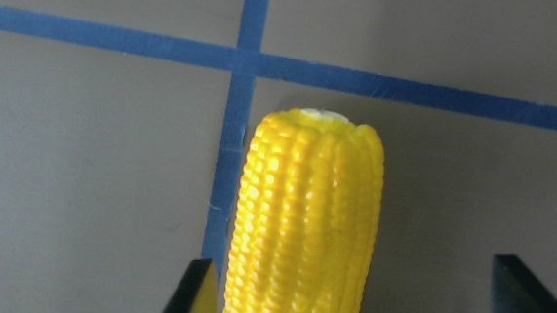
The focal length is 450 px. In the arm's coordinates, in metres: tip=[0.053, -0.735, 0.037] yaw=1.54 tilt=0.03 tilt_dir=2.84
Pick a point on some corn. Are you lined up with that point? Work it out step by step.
Corn: pixel (308, 204)
Where the gripper would land: (349, 267)
Offset right in the picture ≈ -0.014 m
Offset up in the picture ≈ 0.027 m
Picture right, in the arm's axes = (cos(yaw), sin(yaw)) = (cos(1.54), sin(1.54)) = (0.031, 1.000)
Picture up, in the arm's axes = (-sin(yaw), cos(yaw)) = (-1.000, 0.031)
Move = offset right · picture right + offset up · picture up = -0.014 · (0.031, 1.000) + 0.027 · (-1.000, 0.031) = (-0.027, -0.013) m
New position = tip + move = (0.053, -0.735) + (-0.027, -0.013) = (0.026, -0.748) m
Distance to move = √((-0.027)² + (-0.013)²) = 0.030 m
Lined up (within 0.02 m)? 0.030 ≥ 0.02, so no
